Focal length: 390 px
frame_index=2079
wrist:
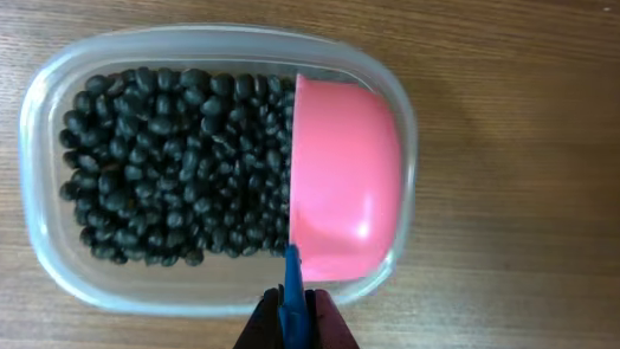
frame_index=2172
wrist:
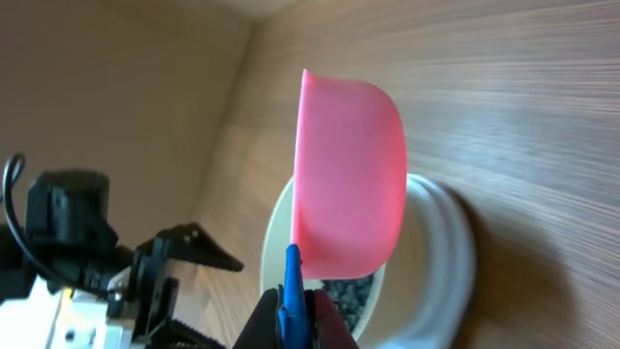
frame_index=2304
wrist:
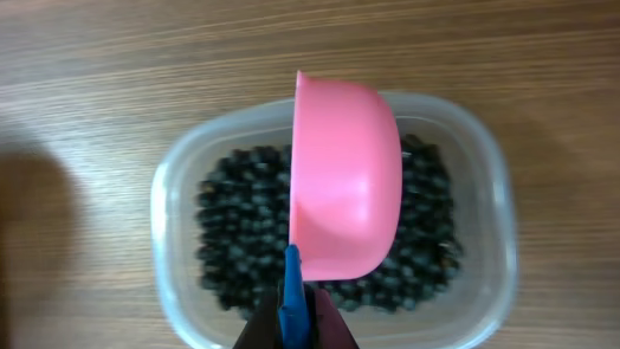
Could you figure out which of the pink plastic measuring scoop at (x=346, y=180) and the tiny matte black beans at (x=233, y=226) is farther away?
The tiny matte black beans
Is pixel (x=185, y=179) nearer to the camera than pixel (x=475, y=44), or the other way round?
Pixel (x=185, y=179)
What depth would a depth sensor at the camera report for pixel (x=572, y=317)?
226 millimetres
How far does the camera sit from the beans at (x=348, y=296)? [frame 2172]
320 millimetres
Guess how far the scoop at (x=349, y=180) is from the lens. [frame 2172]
124 millimetres
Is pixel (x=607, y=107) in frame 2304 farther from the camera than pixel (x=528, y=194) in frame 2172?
No
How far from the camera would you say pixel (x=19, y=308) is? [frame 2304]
270 millimetres
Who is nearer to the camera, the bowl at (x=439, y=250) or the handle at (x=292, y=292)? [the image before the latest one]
The handle
